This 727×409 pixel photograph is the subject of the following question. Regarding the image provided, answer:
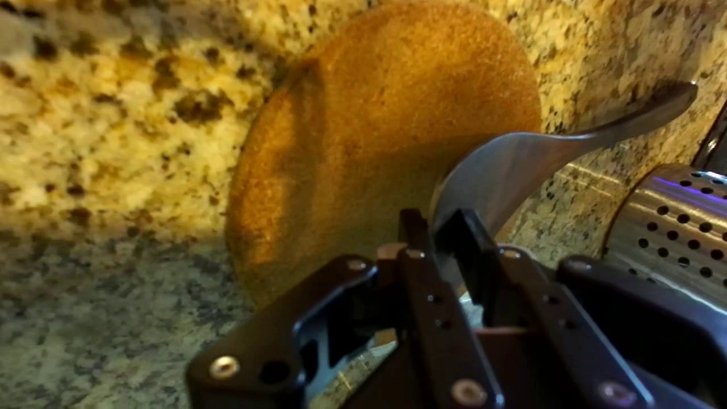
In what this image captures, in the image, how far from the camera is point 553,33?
0.221 meters

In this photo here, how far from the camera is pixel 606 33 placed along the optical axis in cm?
24.6

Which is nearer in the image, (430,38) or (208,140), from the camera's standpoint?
(208,140)

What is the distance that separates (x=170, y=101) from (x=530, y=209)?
0.229 metres

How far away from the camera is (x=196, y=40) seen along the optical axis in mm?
130

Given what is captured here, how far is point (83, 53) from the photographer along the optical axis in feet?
0.380

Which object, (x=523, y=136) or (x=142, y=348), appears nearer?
(x=142, y=348)

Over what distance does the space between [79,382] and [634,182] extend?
398 mm

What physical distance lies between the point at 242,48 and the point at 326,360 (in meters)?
0.102

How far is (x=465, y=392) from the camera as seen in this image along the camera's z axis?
0.069 meters

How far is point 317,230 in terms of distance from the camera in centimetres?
17.3

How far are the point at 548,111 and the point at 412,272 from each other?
7.06 inches

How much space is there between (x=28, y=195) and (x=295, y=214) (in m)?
0.083

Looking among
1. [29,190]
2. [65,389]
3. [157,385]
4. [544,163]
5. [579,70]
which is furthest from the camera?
[579,70]

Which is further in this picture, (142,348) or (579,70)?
(579,70)

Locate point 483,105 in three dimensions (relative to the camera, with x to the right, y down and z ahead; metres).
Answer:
(0.056, -0.047, 0.198)

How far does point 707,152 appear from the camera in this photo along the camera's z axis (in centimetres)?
40.7

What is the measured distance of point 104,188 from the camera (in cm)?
13.3

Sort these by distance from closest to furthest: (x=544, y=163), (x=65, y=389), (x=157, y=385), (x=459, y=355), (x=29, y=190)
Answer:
1. (x=459, y=355)
2. (x=29, y=190)
3. (x=65, y=389)
4. (x=157, y=385)
5. (x=544, y=163)

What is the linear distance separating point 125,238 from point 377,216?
9.8cm

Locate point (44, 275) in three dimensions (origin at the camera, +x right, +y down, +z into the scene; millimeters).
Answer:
(-102, 22, 133)

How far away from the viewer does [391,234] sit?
0.198m

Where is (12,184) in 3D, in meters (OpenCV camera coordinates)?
(-0.101, -0.006, 0.119)
